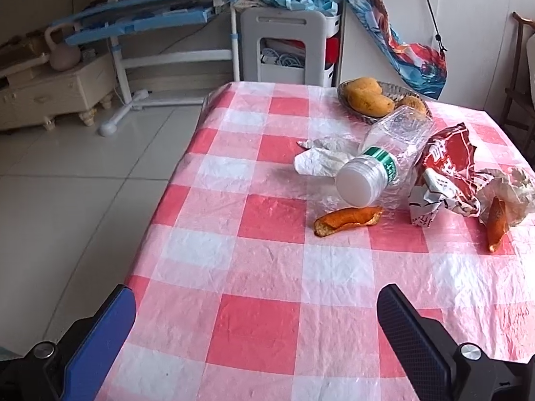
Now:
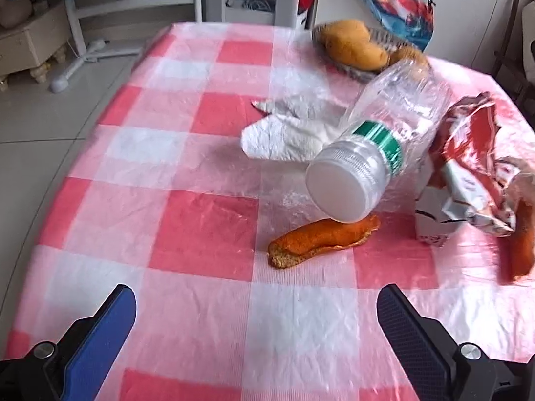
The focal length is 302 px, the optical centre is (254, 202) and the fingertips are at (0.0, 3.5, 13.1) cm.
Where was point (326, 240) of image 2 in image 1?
[349, 218]
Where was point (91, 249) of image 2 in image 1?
[196, 226]
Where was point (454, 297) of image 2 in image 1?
[440, 258]
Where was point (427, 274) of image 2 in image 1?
[419, 244]
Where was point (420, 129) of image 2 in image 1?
[409, 151]
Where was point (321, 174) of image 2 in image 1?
[343, 177]
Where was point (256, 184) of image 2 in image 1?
[304, 191]
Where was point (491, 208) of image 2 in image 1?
[461, 197]
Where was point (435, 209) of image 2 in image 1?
[419, 199]
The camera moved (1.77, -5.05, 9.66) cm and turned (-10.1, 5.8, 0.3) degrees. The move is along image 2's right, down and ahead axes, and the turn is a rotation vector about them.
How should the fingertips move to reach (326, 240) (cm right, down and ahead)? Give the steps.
In image 1: (349, 218)
Lens distortion: small
Corrected for the turn = (349, 218) rotated by (10.1, -5.8, -0.3) degrees = (317, 164)
Disparity in y = 164 - 240 = -76 px
Pixels from centre = 164 - 202 = -38 px
Depth = (focal length * move down - pixels from centre * move ahead) / disparity = (302 * (-5.05) - (-38) * 9.66) / (-76) = (-1525.1 - (-367.08)) / (-76) = -1158.02 / (-76) = 15.2 cm
Right of the camera ~ 3.8 cm
Down from the camera ~ 2.0 cm
From the fingertips = (right, down, depth) - fingertips = (3.8, 2.0, 15.2) - (0.0, 3.5, 13.1) = (3.8, -1.5, 2.1) cm
Would the fingertips close on that exact spot? no
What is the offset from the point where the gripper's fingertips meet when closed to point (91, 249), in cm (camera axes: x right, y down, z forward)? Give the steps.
In image 1: (196, 226)
Lens distortion: too large to triangulate
Depth by eye ~ 15.3 cm
Right of the camera ~ -9.3 cm
Down from the camera ~ 2.7 cm
From the fingertips = (right, down, depth) - fingertips = (-9.3, 2.7, 15.3) - (0.0, 3.5, 13.1) = (-9.3, -0.8, 2.2) cm
Would the fingertips close on that exact spot? no
